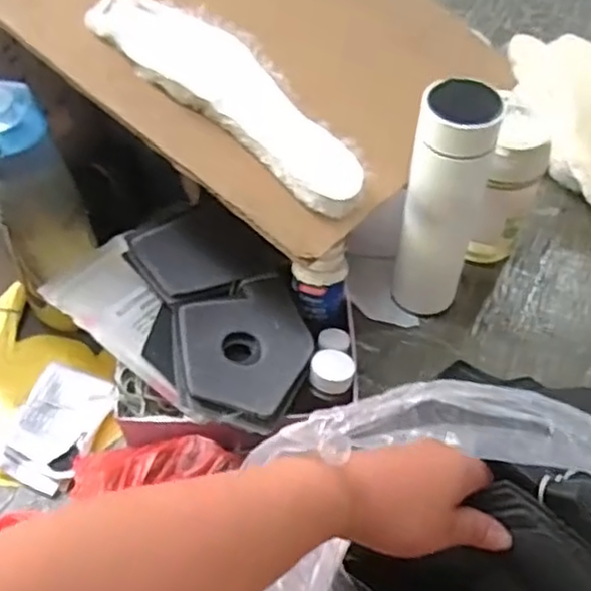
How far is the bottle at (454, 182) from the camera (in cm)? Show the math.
Edges: (469, 79), (420, 316)
Actual span ≈ 21.4 cm
Apparent span = sqrt((469 - 420)^2 + (316 - 79)^2) = 242 px
Focal length ≈ 690 px
Depth = focal length * actual span / apparent span = 690 * 21.4 / 242 = 61.0 cm
